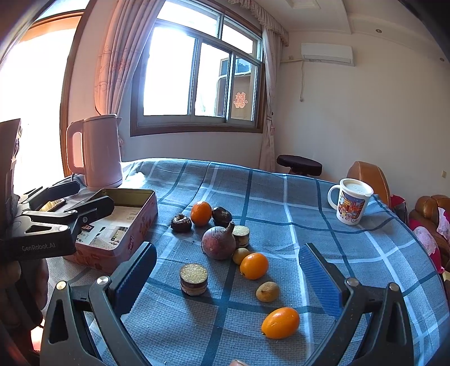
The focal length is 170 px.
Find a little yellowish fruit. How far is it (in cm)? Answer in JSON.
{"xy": [240, 255], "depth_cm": 23.6}
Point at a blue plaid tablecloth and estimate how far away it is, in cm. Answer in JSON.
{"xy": [281, 203], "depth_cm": 44.6}
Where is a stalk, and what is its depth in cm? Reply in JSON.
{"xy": [230, 227], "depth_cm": 24.3}
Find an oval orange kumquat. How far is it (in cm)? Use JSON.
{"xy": [280, 322], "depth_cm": 12.8}
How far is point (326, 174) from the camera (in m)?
2.17
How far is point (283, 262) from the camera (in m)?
0.25
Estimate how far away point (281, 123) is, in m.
2.41
